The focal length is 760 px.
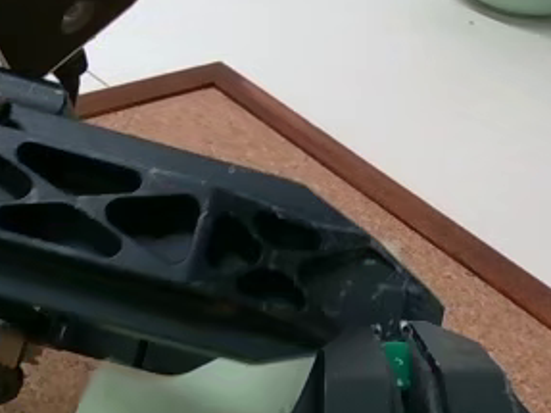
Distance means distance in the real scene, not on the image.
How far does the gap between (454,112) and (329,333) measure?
334mm

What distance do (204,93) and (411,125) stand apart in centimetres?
11.1

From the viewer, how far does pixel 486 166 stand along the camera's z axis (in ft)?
1.248

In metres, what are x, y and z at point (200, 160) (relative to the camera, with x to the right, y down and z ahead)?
(-0.011, -0.006, 0.111)

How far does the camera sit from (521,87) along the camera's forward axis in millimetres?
466

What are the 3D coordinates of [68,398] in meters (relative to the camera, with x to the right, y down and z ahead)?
(-0.061, 0.057, 0.221)

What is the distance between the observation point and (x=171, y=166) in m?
0.110

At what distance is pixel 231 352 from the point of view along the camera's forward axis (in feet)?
0.369

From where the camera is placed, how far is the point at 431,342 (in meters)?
0.083

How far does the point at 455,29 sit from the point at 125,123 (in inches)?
10.79

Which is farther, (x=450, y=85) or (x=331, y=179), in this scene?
(x=450, y=85)

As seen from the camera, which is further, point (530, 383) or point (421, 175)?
point (421, 175)

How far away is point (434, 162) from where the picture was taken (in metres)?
0.376

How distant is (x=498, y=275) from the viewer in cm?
28.8

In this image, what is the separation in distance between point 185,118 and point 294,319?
0.871 ft

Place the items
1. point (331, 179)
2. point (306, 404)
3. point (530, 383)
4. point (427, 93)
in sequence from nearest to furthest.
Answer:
point (306, 404) < point (530, 383) < point (331, 179) < point (427, 93)

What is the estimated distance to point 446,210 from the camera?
1.123ft
